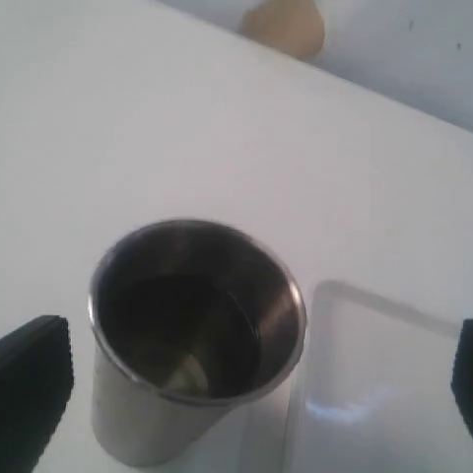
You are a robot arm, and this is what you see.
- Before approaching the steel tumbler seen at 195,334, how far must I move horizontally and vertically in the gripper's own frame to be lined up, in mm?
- left by 35 mm; down by 81 mm
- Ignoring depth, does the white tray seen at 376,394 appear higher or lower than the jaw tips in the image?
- lower
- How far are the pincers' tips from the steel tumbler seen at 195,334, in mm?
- 151 mm
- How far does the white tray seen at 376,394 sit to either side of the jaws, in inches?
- right by 3.2 in
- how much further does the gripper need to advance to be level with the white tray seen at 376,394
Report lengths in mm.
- 171 mm
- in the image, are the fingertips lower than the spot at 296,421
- no
